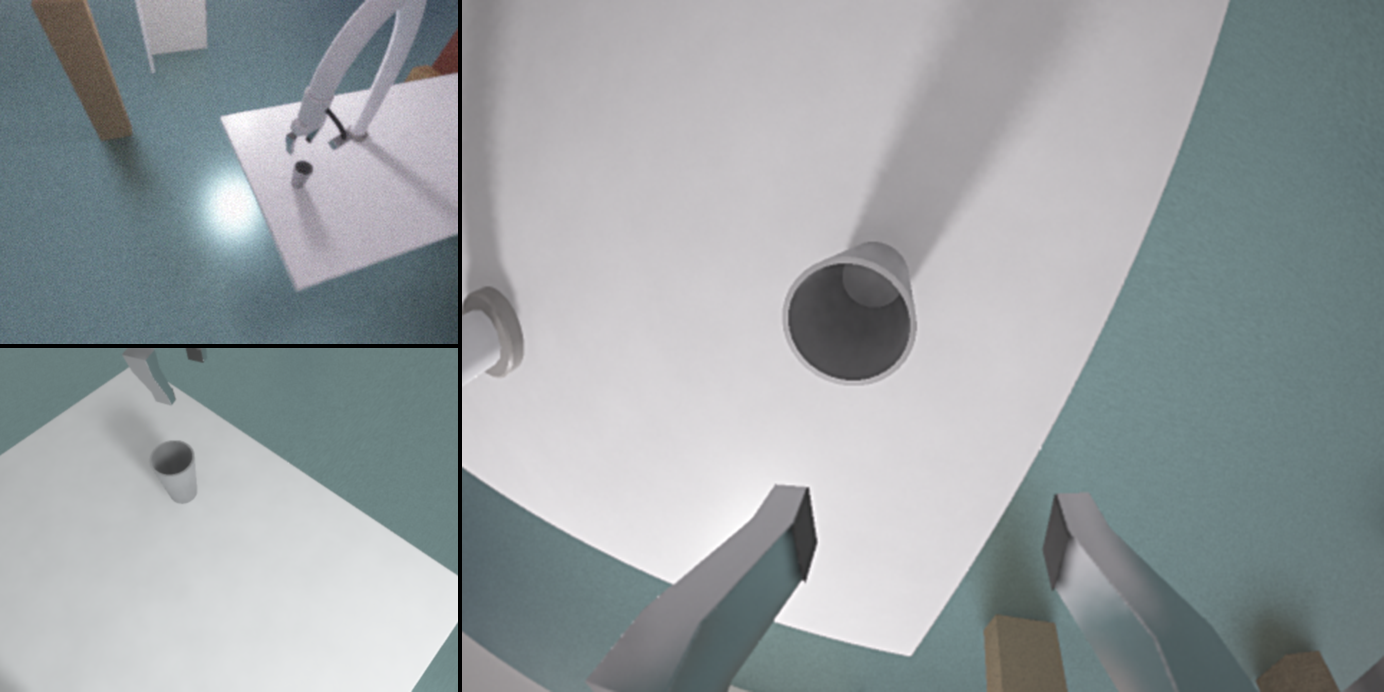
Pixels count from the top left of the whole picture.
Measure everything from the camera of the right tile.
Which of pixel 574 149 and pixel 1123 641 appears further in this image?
pixel 574 149

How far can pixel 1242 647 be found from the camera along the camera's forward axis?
1.559 meters

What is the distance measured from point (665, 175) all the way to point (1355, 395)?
1.694 metres

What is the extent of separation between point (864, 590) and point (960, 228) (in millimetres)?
359

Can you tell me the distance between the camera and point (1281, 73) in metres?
0.726

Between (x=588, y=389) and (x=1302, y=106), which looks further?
(x=1302, y=106)

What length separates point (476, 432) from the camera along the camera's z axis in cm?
39.5

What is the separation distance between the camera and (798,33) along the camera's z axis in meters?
0.246

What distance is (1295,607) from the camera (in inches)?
57.17

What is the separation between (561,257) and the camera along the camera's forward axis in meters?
0.308

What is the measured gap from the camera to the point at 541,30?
0.232 m

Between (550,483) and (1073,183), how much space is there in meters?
0.597

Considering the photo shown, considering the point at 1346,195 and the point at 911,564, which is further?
the point at 1346,195

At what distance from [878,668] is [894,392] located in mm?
1741

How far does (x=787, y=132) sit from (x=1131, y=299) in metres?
0.871

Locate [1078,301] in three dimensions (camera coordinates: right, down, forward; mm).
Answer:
(105, -31, 308)

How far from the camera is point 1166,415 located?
1.069 metres

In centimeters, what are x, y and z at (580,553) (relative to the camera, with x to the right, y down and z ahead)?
(-137.7, 82.6, 143.3)

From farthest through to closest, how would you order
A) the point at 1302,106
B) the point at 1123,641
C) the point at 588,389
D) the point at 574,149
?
the point at 1302,106 > the point at 588,389 > the point at 574,149 > the point at 1123,641

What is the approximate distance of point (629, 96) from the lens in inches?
10.24

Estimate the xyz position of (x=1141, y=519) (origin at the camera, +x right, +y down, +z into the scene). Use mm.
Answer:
(626, 496, 1205)

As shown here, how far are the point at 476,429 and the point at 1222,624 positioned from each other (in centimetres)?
233.2

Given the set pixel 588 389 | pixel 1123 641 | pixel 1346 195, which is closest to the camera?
pixel 1123 641
